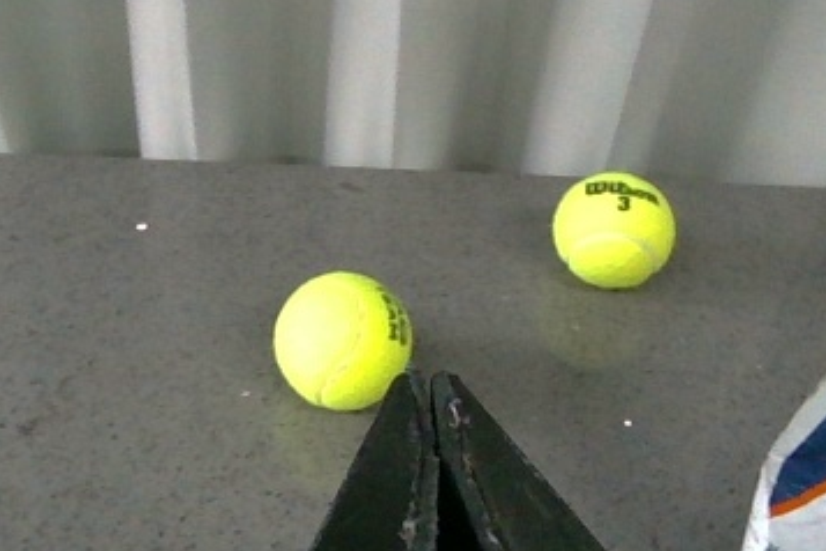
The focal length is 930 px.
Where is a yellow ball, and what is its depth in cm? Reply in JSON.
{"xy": [343, 334], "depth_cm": 43.1}
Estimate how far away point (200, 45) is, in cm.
60.0
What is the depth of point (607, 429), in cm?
46.5
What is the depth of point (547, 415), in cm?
47.0
